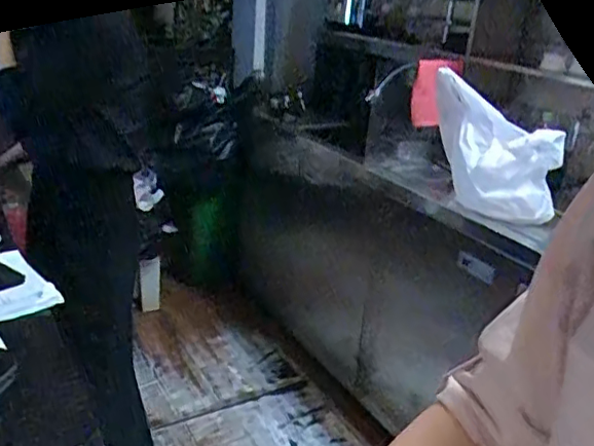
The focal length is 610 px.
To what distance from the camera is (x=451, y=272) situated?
198.1cm

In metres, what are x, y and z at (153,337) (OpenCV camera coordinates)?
(-0.521, 0.416, 2.222)

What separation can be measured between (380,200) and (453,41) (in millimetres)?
669

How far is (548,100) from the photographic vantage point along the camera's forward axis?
1757 millimetres

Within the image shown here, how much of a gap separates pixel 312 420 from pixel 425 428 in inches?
65.97

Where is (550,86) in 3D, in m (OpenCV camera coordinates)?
(0.732, -0.394, 1.767)

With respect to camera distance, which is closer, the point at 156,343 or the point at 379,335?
the point at 379,335

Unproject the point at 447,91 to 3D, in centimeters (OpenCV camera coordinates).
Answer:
(40.3, -35.1, 163.7)

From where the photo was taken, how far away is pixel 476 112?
5.177ft

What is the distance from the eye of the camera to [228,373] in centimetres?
220.5

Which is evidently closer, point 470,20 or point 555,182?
point 555,182

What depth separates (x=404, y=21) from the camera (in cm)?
201.8

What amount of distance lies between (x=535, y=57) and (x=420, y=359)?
1.007 m

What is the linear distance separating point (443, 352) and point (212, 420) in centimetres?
78.7

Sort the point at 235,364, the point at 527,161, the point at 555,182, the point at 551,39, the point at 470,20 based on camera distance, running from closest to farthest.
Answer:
the point at 527,161
the point at 555,182
the point at 551,39
the point at 470,20
the point at 235,364

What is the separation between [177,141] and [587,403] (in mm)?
2045

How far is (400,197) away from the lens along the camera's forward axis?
5.882 ft

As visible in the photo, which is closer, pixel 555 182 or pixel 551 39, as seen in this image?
pixel 555 182

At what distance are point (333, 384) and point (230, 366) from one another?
381mm

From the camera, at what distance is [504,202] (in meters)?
1.465

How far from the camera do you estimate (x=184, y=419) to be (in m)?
1.925

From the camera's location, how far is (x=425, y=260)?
6.298ft

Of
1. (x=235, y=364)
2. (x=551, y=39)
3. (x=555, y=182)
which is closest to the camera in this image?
(x=555, y=182)
